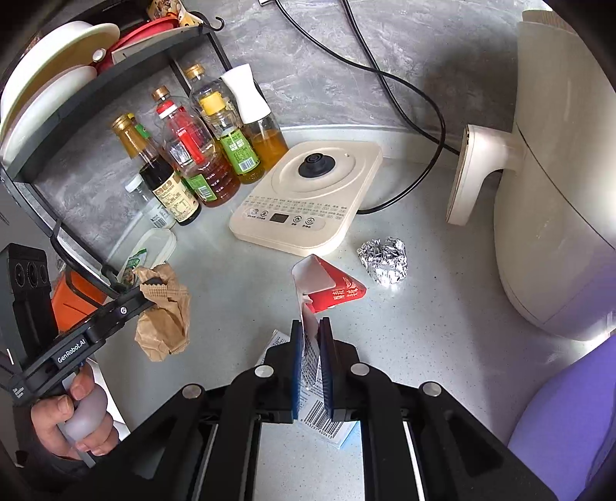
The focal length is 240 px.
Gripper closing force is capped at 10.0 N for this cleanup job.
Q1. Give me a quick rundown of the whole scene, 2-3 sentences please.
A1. A grey kitchen counter holds a cream electric base unit, a crumpled ball of foil, and a group of sauce and oil bottles in the back left corner. Black gripper fingers in the foreground are at a red and white wrapper, while a second hand-held gripper on the left holds crumpled brown paper. A large cream appliance with a handle stands on the right, and a black shelf with dishes is at the upper left.

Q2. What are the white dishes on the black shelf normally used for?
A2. Holding or serving food

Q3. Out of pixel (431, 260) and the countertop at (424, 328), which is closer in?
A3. countertop at (424, 328)

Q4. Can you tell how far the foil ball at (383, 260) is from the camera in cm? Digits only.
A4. 20.9

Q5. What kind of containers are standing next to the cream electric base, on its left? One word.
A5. Bottles

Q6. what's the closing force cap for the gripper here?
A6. 10.0 N

